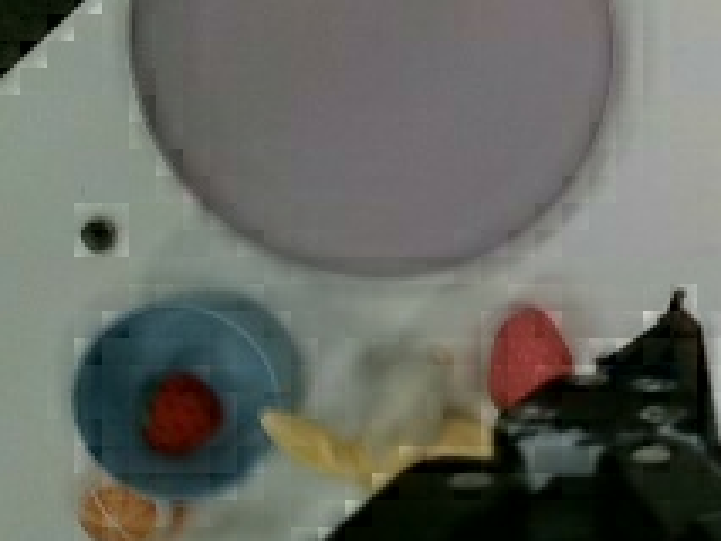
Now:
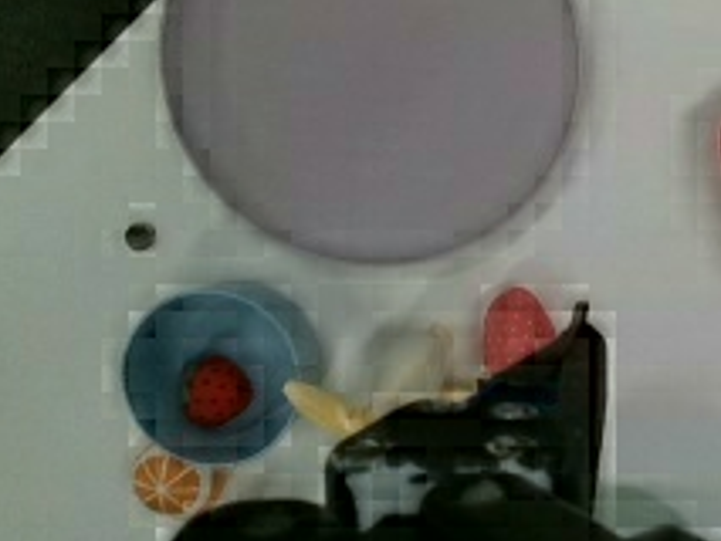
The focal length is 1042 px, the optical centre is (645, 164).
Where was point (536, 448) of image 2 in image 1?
on the gripper
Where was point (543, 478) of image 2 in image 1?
on the gripper
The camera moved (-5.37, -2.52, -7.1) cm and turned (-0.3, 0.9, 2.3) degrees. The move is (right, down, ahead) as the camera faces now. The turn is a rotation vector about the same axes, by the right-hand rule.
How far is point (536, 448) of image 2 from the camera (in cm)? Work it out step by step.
In image 1: it moves with the camera, so can't triangulate
Estimated depth ≈ 11.4 cm
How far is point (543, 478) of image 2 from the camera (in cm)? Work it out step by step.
In image 1: it moves with the camera, so can't triangulate
Estimated depth ≈ 11.0 cm
